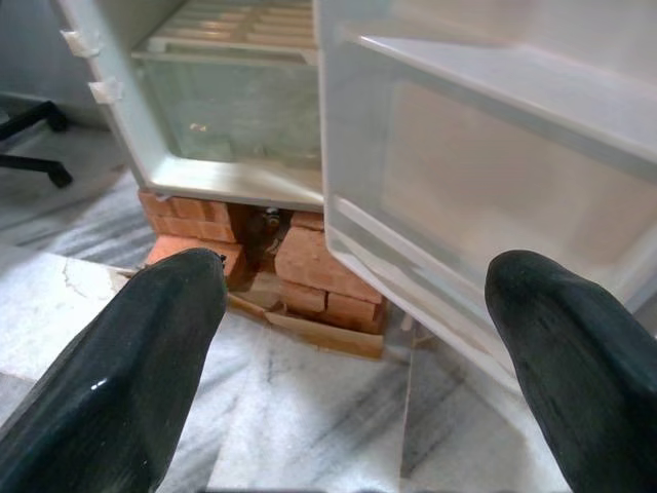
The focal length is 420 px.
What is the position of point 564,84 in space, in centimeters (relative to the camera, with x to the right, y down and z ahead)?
(17.4, -12.1, 30.9)

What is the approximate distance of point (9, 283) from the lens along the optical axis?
3.063 feet

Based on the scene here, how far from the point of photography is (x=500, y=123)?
1.158 ft

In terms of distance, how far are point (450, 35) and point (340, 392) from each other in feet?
2.049

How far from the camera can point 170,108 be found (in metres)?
0.758

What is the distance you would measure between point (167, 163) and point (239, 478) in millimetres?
590

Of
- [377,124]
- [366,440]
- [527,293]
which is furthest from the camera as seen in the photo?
[366,440]

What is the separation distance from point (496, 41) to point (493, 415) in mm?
639

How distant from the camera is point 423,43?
0.362 metres

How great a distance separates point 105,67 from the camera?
2.096ft

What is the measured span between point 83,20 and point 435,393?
82.8 cm

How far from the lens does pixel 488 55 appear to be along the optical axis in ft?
1.119

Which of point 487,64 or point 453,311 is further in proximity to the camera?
point 453,311

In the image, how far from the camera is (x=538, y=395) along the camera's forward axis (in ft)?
0.260

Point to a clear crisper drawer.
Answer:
[227,102]

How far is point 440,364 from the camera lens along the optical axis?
2.656ft

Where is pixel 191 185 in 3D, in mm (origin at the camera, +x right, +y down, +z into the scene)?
(-267, -118, 796)

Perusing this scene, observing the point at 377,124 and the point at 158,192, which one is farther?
the point at 158,192
